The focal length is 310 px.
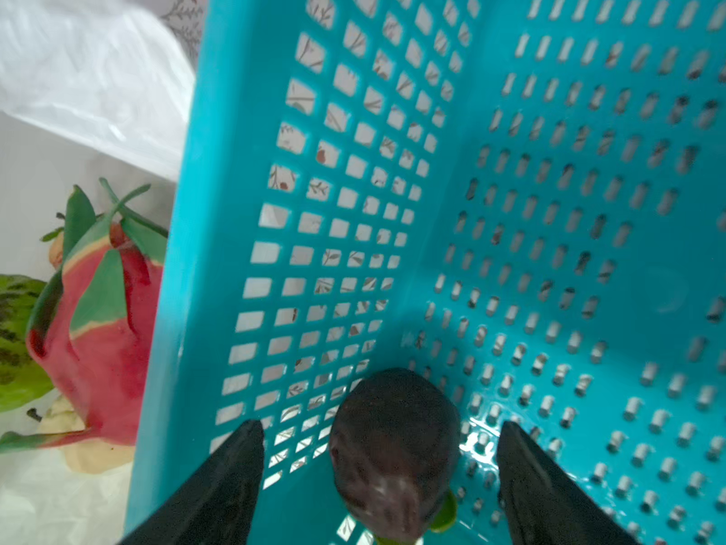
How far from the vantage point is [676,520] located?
0.378ft

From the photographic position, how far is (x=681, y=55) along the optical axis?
10.5 cm

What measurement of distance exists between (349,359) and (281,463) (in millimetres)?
49

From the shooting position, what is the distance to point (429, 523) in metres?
0.12

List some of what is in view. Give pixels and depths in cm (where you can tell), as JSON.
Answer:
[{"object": "red-and-green fruit", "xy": [99, 320], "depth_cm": 15.2}, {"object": "near-black fruit", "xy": [391, 448], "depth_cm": 11.9}, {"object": "cream lumpy fruit", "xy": [85, 453]}]

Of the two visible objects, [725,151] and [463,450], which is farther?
[463,450]

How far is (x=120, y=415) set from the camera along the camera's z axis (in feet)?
0.52

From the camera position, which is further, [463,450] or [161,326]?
[463,450]

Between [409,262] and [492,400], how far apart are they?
0.07 m

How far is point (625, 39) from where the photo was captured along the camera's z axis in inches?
4.41

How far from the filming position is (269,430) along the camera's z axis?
12.0 centimetres

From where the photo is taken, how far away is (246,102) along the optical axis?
7.6cm

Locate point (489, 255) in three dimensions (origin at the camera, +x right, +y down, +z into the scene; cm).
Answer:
(6.1, -0.7, 14.1)

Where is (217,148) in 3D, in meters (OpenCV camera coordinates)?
(-0.035, -0.028, 0.076)

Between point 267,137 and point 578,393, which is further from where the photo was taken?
point 578,393

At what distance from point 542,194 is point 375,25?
0.09 meters

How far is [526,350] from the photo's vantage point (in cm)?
13.7

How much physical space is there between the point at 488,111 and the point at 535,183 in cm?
3.8
